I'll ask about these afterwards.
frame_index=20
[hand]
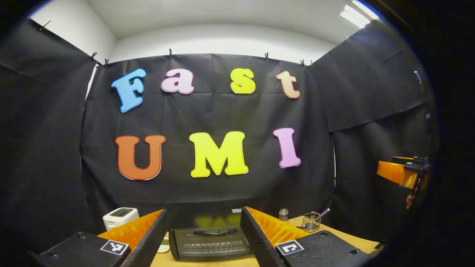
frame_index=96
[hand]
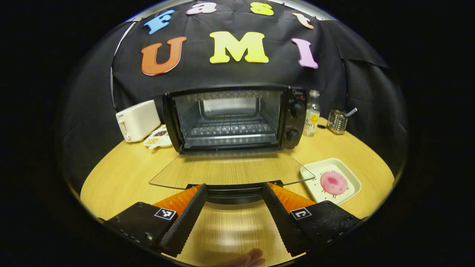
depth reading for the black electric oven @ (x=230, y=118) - 44.3 centimeters.
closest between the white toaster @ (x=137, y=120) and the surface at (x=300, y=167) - The surface at (x=300, y=167).
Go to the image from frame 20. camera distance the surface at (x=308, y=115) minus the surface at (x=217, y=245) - 62.8 centimeters.
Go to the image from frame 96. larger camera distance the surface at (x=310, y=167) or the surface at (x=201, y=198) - The surface at (x=310, y=167).
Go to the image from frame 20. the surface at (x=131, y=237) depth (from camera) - 6.1 centimeters.
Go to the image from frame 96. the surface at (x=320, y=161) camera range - 22.9 centimeters.
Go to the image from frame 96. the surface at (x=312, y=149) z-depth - 28.7 centimeters.
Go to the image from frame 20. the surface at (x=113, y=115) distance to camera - 71.1 centimeters.
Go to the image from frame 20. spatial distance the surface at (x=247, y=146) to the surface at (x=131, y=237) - 85.0 centimeters.
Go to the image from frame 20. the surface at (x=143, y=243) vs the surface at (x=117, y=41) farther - The surface at (x=117, y=41).
